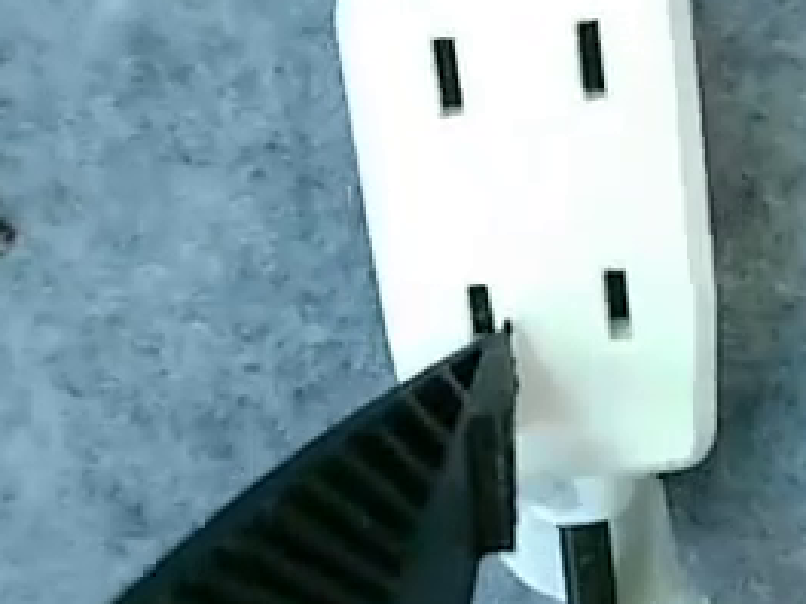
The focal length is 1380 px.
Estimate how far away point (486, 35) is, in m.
0.122
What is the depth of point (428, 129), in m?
0.125
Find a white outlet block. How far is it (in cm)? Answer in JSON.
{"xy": [517, 62], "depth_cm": 12.3}
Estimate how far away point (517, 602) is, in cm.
16.7
